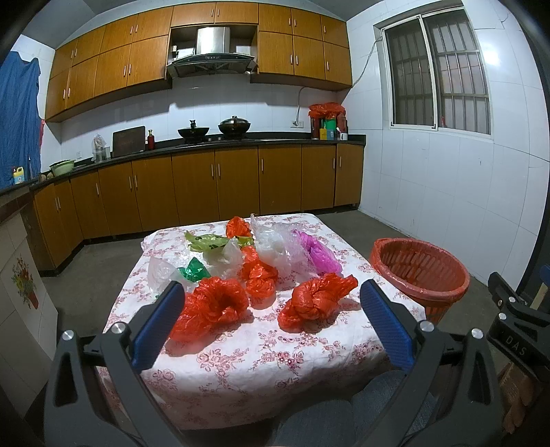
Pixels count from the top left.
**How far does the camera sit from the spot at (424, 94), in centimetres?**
Estimated at 131.0 centimetres.

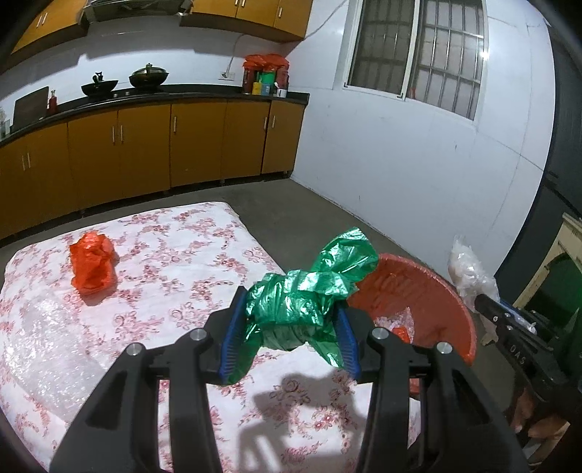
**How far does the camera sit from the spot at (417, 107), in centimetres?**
Estimated at 108.1 centimetres.

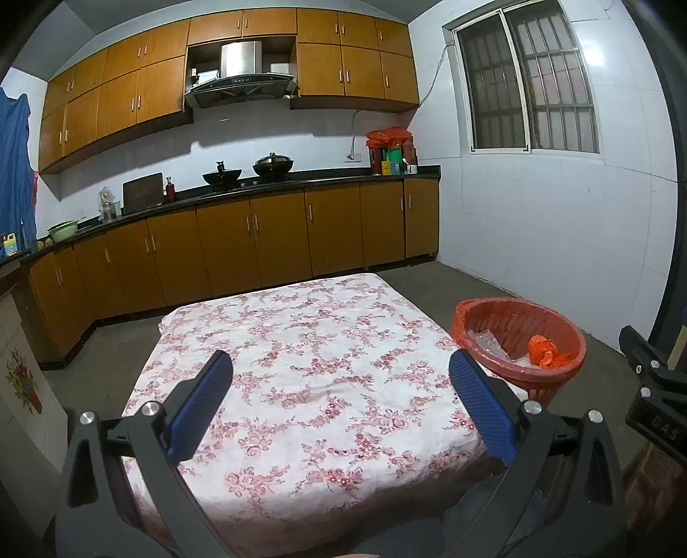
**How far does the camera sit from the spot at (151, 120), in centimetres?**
Estimated at 133.7 centimetres.

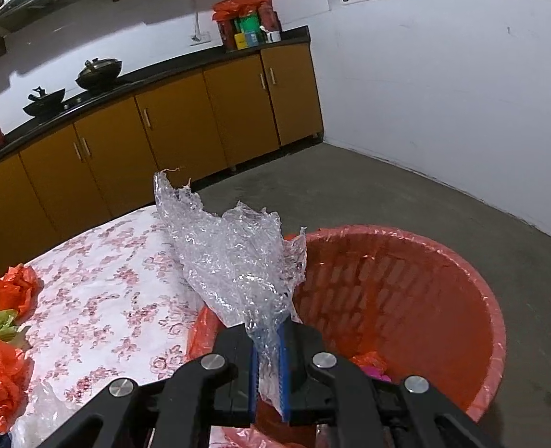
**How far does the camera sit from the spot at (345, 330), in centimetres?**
Estimated at 41.0 centimetres.

